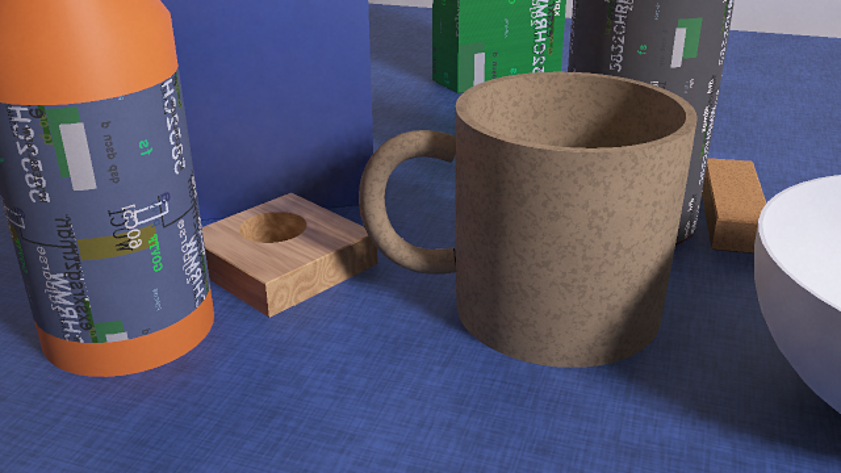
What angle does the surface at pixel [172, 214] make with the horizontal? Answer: 90°
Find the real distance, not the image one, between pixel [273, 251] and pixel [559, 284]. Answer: 0.127 metres
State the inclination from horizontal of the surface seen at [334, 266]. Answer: 90°
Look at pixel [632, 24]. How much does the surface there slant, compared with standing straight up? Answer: 0°
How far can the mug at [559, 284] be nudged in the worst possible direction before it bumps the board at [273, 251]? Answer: 0.026 metres
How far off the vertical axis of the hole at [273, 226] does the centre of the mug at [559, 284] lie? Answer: 0.128 metres
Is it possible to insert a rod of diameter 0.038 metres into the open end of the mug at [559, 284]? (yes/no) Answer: yes
